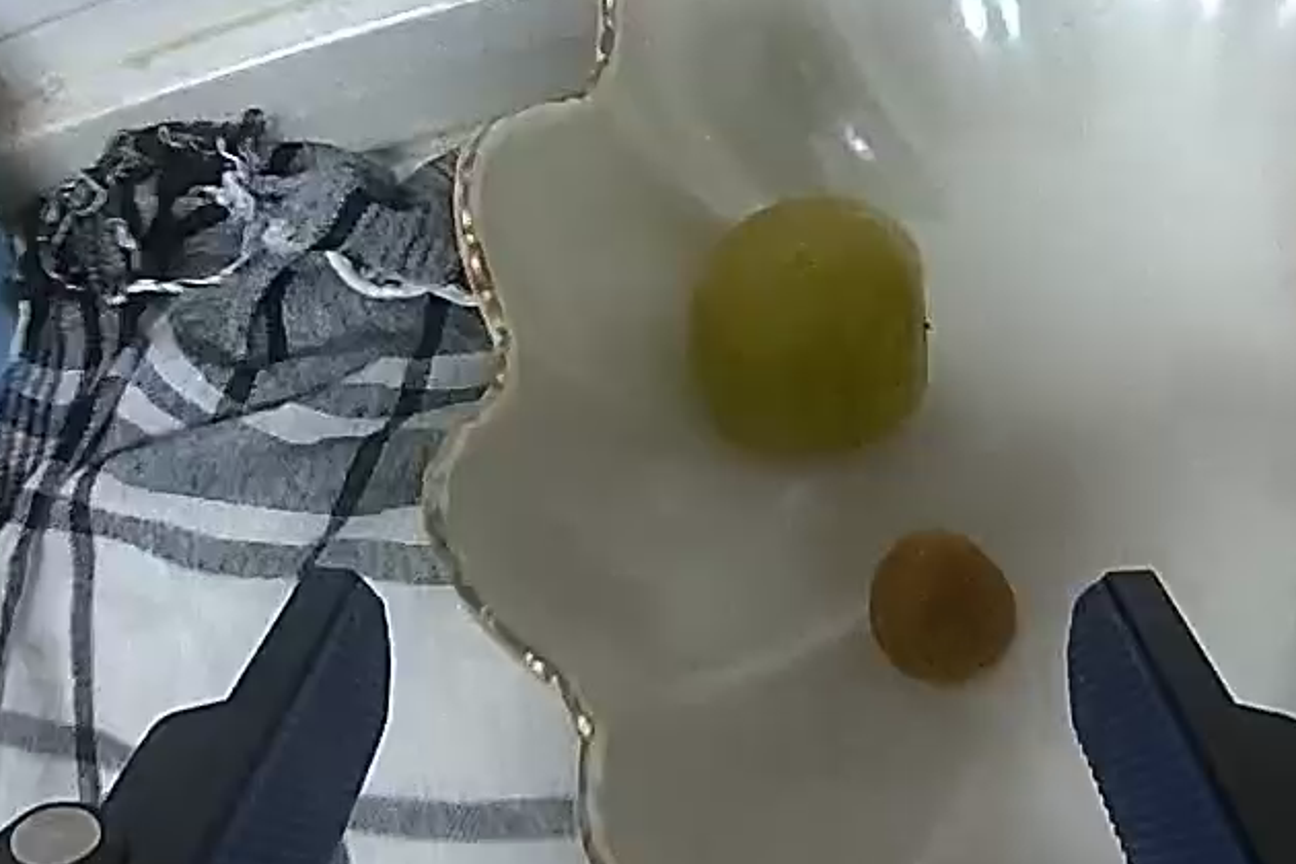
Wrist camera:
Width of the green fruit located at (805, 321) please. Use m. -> approximately 0.044m
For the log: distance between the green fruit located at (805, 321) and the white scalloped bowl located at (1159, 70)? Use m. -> approximately 0.122m
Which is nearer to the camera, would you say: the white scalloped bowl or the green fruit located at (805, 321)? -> the green fruit
